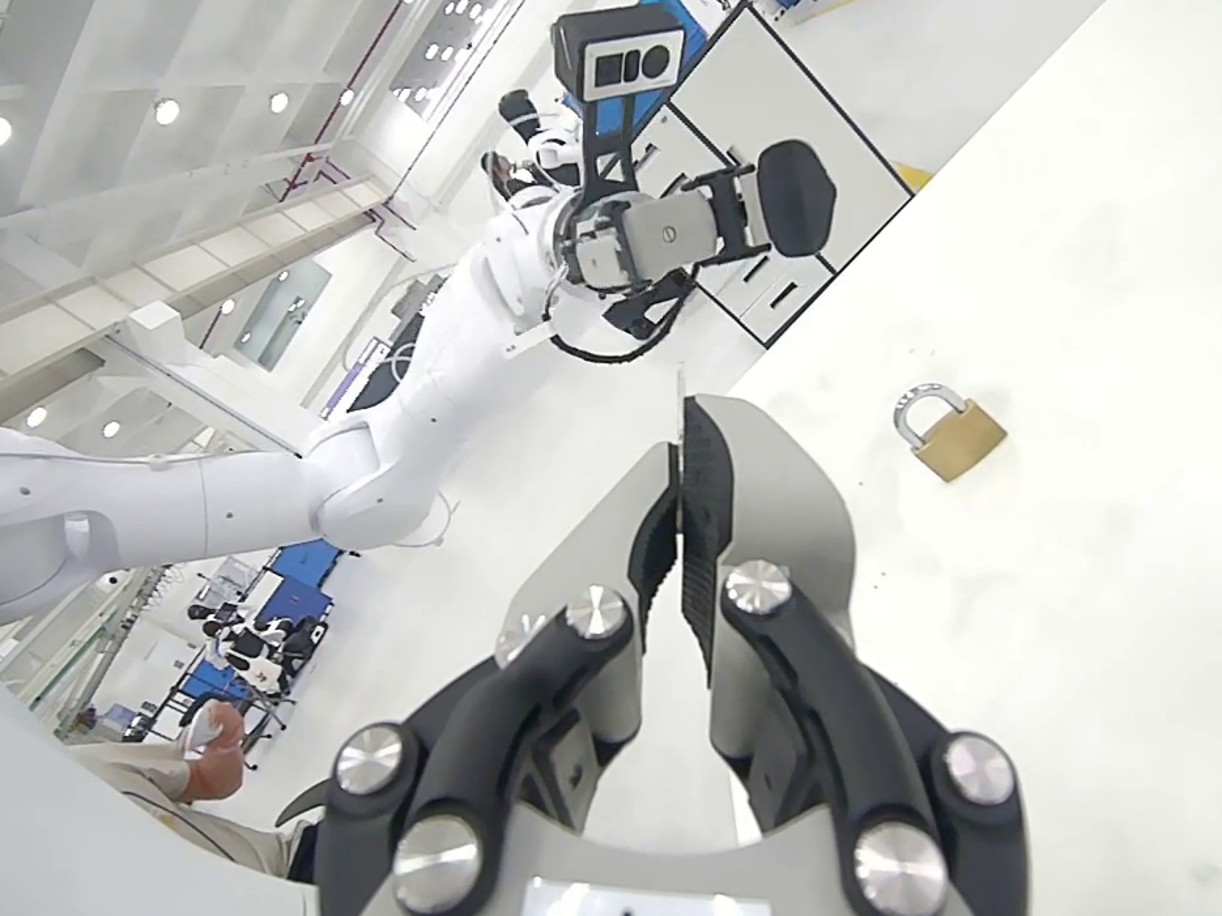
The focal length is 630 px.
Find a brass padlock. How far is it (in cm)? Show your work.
Location: (963, 435)
Edge pixels: (916, 455), (971, 400)
Size in pixels = √((971 - 916)² + (455 - 400)²) = 78 px
Real size ≈ 4.5 cm
Distance = focal length × real size / size in pixels = 630 × 4.5 / 78 = 36.3 cm
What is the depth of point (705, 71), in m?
2.203
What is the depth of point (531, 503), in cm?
359.6
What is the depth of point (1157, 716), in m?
0.223
